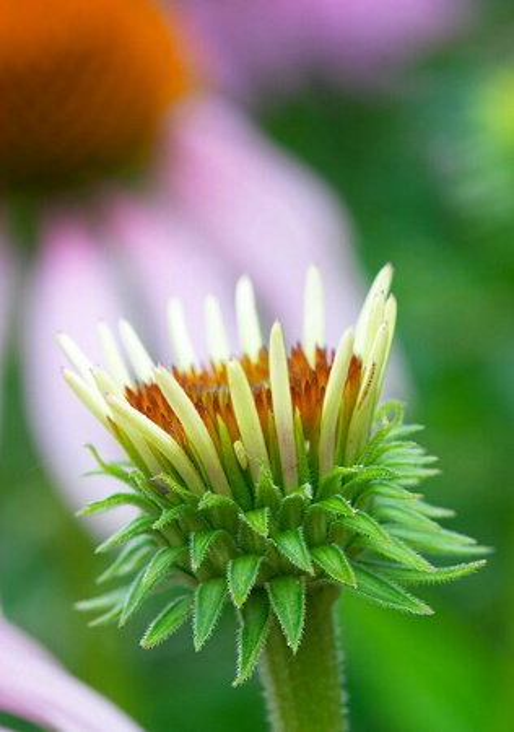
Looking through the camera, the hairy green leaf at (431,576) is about 20.0 centimeters away.
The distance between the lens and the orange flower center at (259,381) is 21.5 centimeters.
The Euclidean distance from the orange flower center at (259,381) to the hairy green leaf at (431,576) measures 2.6 centimeters.
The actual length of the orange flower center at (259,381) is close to 1.9 centimeters.
